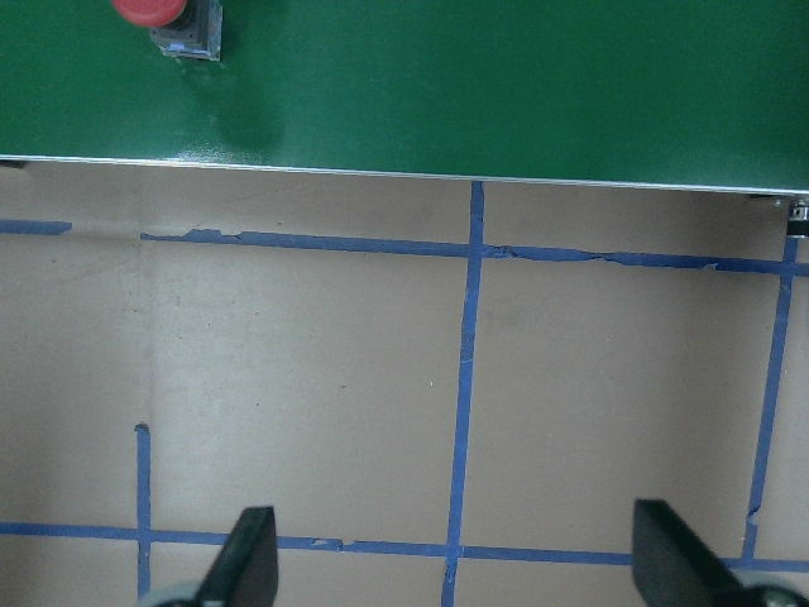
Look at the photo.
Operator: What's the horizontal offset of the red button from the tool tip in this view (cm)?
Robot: 13.9 centimeters left
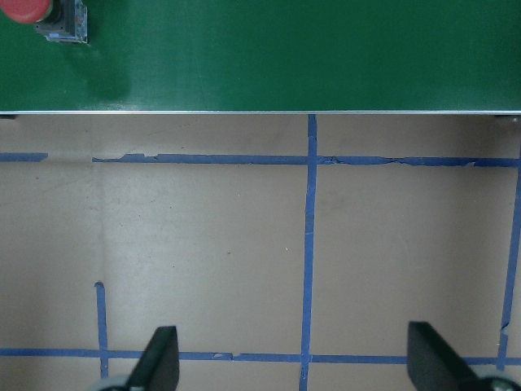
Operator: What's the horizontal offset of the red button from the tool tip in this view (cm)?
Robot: 18.4 centimeters left
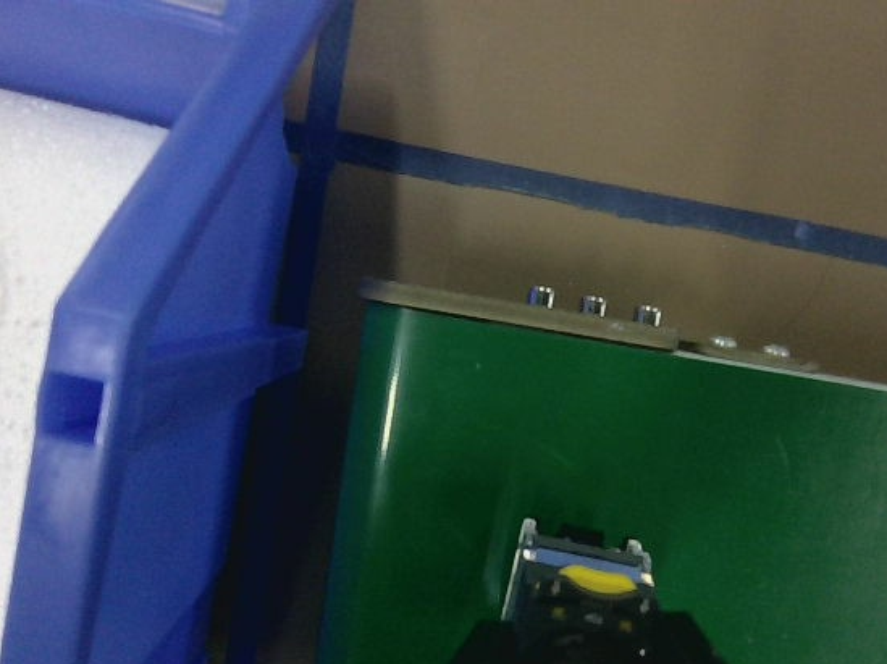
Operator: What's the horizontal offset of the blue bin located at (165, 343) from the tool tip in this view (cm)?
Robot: 8.4 centimeters left
